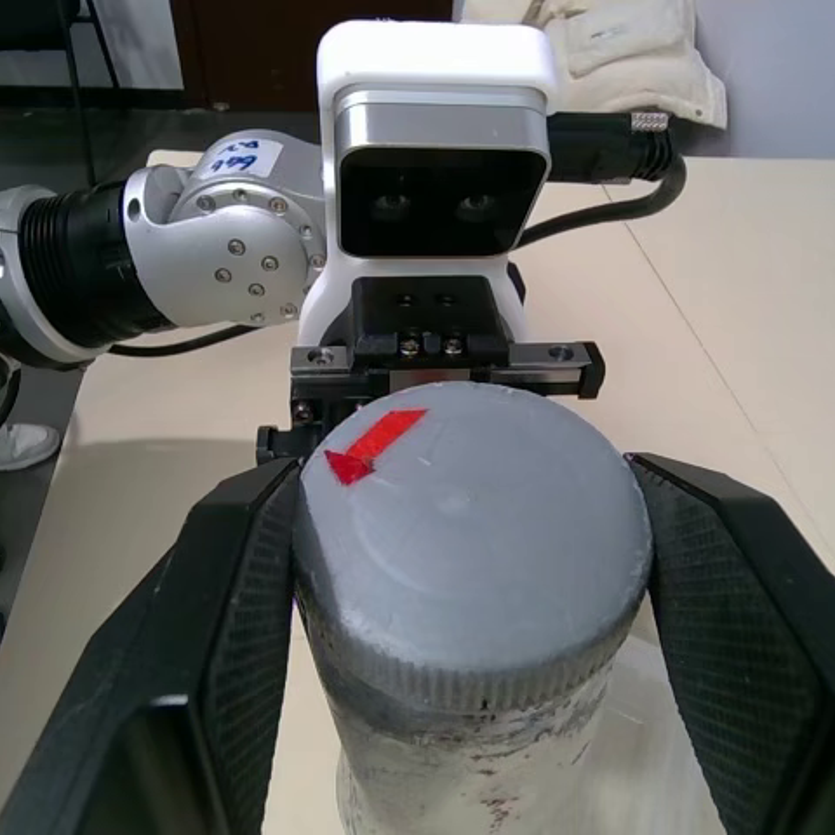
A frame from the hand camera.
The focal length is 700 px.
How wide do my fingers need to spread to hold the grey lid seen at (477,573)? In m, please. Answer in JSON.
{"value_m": 0.044}
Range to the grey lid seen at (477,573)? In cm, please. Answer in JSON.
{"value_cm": 8.1}
